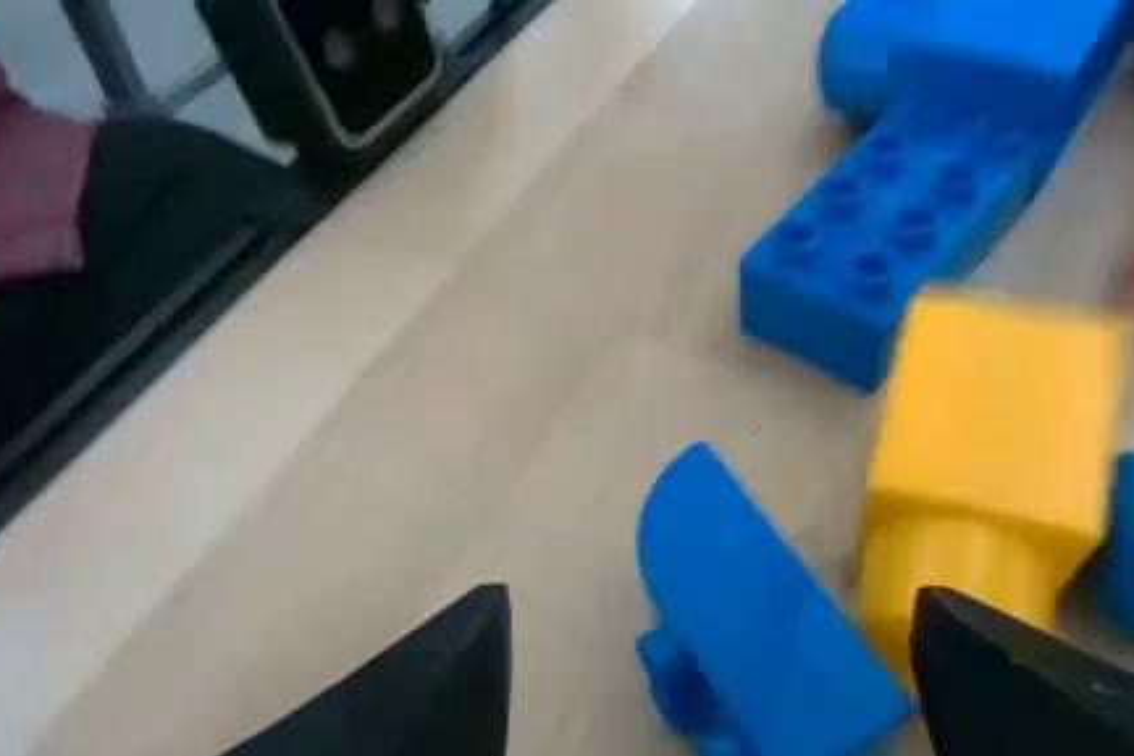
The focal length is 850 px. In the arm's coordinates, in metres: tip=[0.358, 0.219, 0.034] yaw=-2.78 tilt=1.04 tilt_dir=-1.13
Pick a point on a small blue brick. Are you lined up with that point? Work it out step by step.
Small blue brick: at (762, 644)
Spot straight below the gripper: (722, 621)
Offset right in the picture ~ 0.005 m
Offset up in the picture ~ -0.003 m
Picture right, in the arm's axes = (cos(yaw), sin(yaw)) = (cos(-2.78), sin(-2.78)) = (-0.935, -0.354)
Picture up, in the arm's axes = (-sin(yaw), cos(yaw)) = (0.354, -0.935)
Move = offset right * picture right + offset up * picture up = 0.005 * (-0.935, -0.354) + (-0.003) * (0.354, -0.935) = (-0.006, 0.001) m
Goal = tip + move = (0.358, 0.219) + (-0.006, 0.001) = (0.352, 0.220) m
Distance to move = sqrt((-0.006)**2 + 0.001**2) = 0.006 m
Lined up (within 0.02 m)? 0.006 < 0.02, so yes
